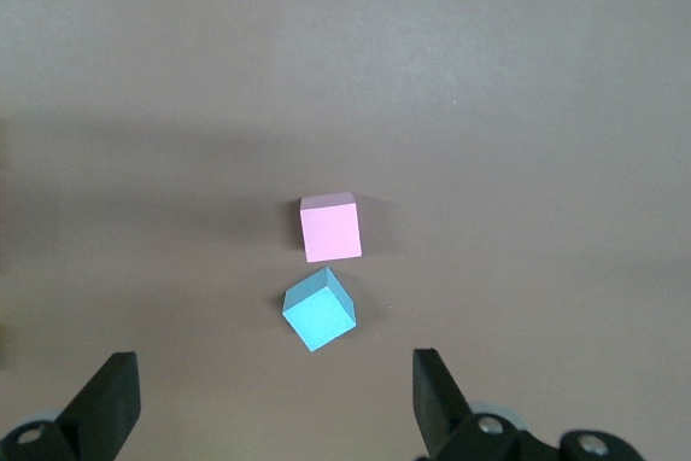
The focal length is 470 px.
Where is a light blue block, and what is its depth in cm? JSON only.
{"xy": [320, 311], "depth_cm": 52.2}
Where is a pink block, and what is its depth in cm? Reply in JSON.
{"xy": [331, 217], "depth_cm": 49.4}
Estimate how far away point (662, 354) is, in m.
0.582
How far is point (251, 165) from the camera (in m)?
0.548
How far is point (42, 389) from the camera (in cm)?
61.8
